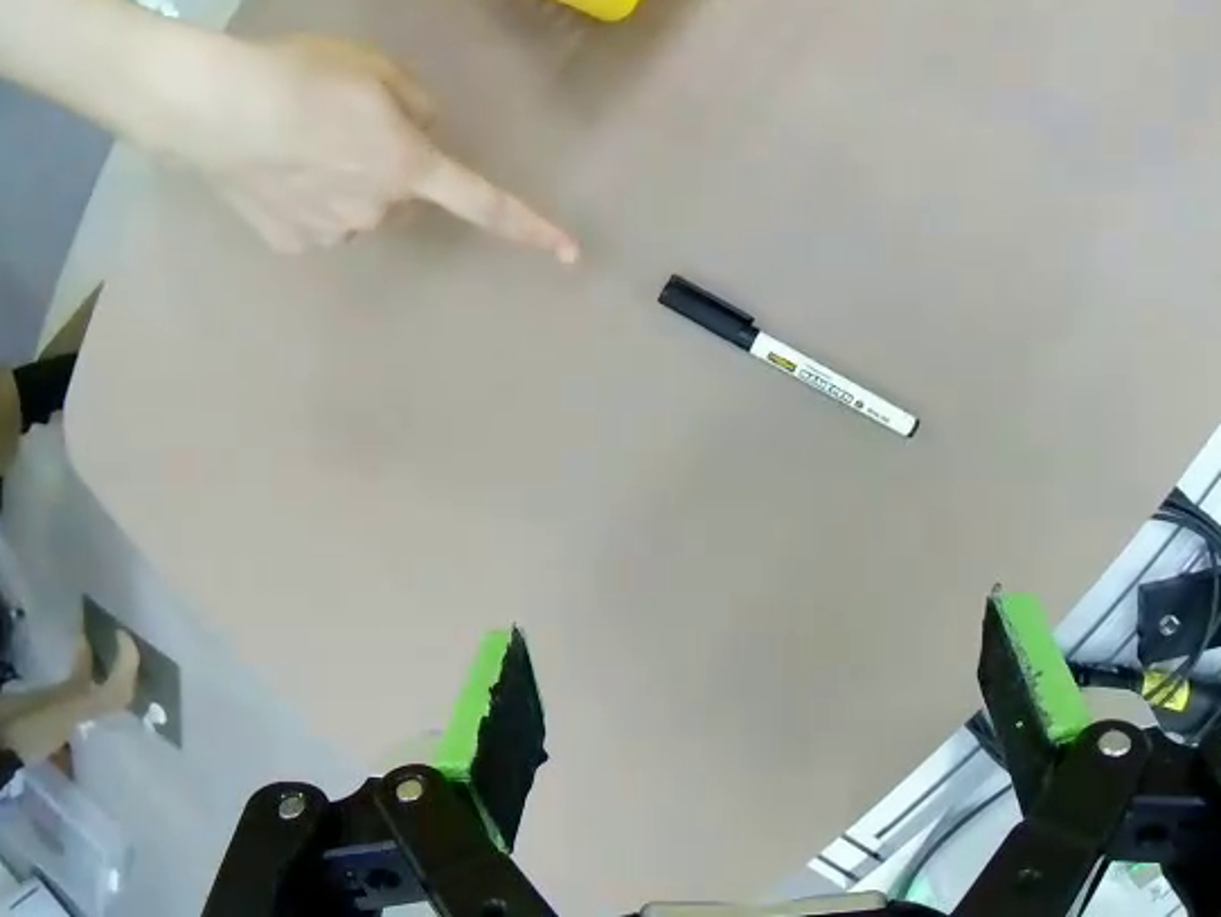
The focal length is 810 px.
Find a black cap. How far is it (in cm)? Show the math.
Location: (683, 296)
Edges: (666, 287), (754, 336)
Span in the image = sqrt((754 - 666)^2 + (336 - 287)^2) = 101 px
True span ≈ 4.9 cm
Distance from the camera = focal length * true span / span in the image = 810 * 4.9 / 101 = 39.3 cm
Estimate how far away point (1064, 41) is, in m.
0.35
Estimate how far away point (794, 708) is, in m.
0.42
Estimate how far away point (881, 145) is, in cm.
37.1
